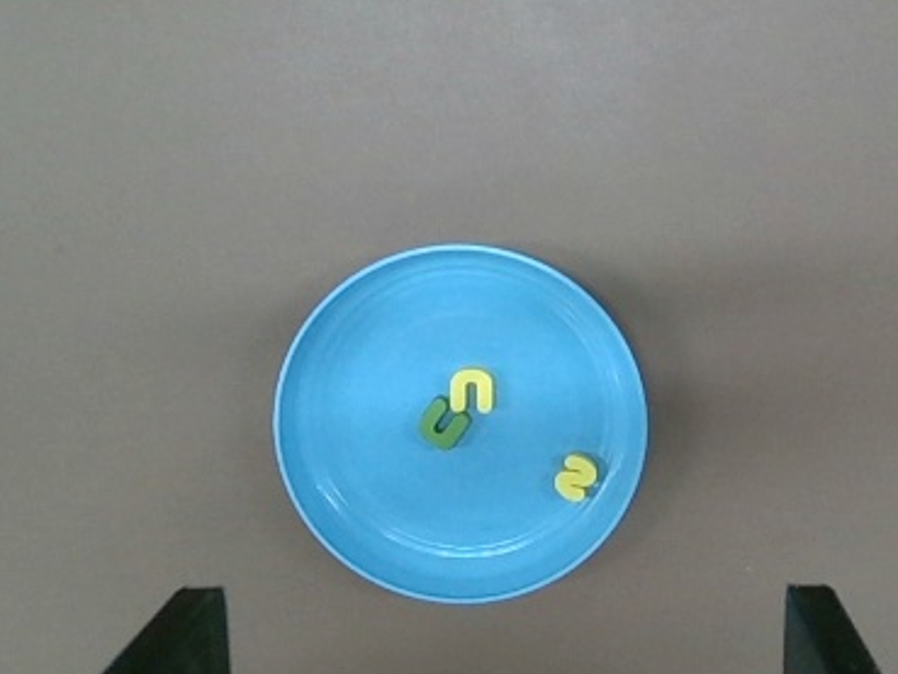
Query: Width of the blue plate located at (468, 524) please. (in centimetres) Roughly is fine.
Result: Just about 20 cm.
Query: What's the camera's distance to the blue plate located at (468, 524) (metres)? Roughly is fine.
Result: Roughly 0.53 m.
